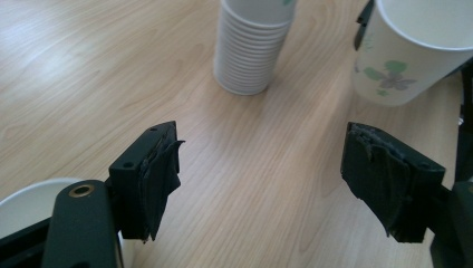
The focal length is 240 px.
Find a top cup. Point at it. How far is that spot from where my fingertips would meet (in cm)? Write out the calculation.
Where the fingertips would meet: at (257, 150), depth ≈ 11.4 cm
Top cup: at (270, 13), depth ≈ 20.6 cm
Forward = object depth - fingertip depth = 20.6 - 11.4 = 9.2 cm
Right of the fingertips ≈ 1.9 cm
Down from the fingertips ≈ -11.0 cm
Total distance = √(forward² + right² + down²) = √(9.2² + 1.9² + (-11.0)²) = 14.5 cm
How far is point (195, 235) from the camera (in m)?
0.204
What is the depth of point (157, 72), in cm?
28.9
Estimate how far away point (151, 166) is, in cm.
7.4
